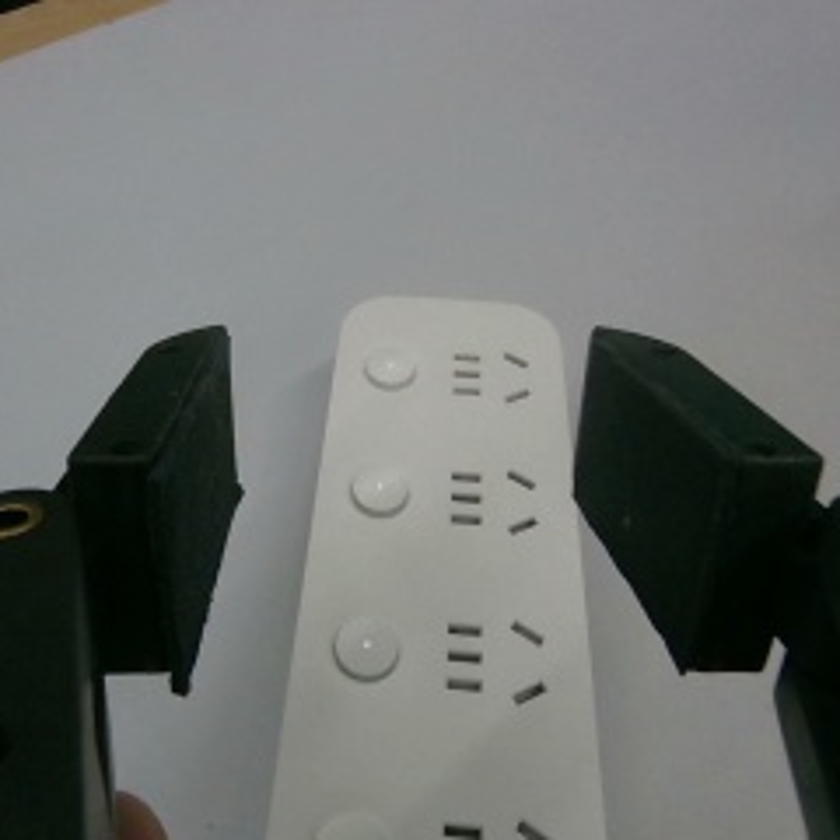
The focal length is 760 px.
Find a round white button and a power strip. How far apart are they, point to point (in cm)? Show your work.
Round white button: at (365, 642), depth ≈ 17.3 cm
Power strip: at (439, 726), depth ≈ 16.2 cm
Offset across the image ≈ 2.2 cm
Depth offset = 17.3 - 16.2 = 1.1 cm
Distance = sqrt(offset across the image^2 + depth offset^2) = sqrt(2.2^2 + 1.1^2) = 2.5 cm
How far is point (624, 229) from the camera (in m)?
0.313
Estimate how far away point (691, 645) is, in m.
0.084
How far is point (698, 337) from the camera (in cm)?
27.4
